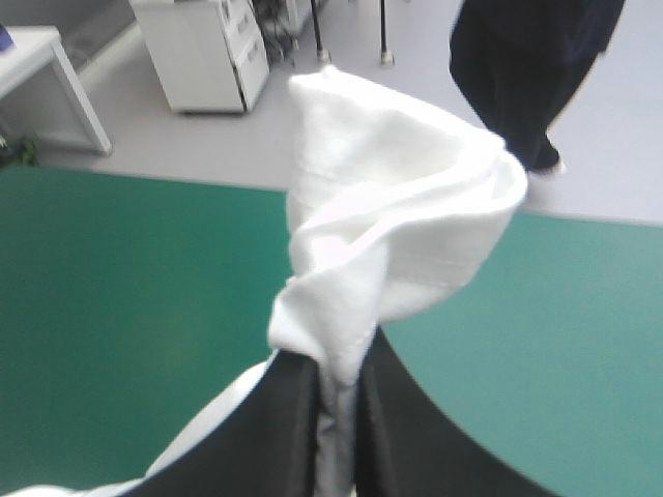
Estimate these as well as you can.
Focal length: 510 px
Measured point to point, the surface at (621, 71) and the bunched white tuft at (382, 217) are 2711 millimetres apart.
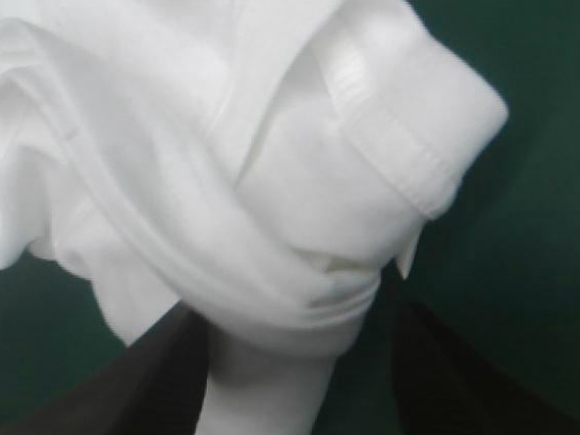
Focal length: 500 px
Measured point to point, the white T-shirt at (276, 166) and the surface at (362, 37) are 35 millimetres apart.
